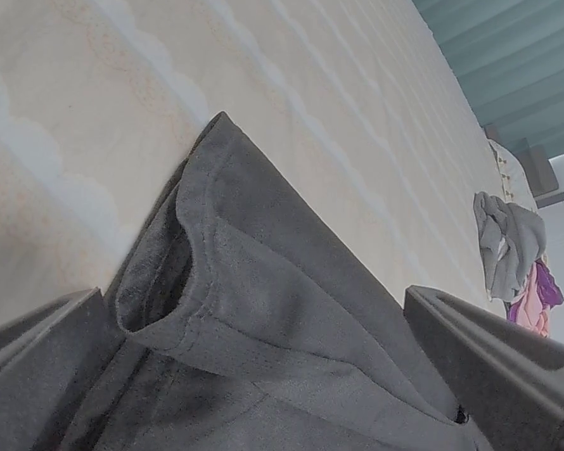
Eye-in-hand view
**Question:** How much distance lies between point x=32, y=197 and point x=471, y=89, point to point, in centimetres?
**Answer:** around 187.9 cm

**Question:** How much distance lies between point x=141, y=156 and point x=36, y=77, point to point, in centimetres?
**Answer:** around 5.3 cm

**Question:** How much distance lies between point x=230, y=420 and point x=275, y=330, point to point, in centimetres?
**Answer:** around 4.2 cm

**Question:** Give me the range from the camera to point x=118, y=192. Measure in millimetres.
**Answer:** around 118 mm

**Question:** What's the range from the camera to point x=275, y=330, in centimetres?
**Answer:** around 14.9 cm

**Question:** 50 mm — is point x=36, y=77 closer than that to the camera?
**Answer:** no

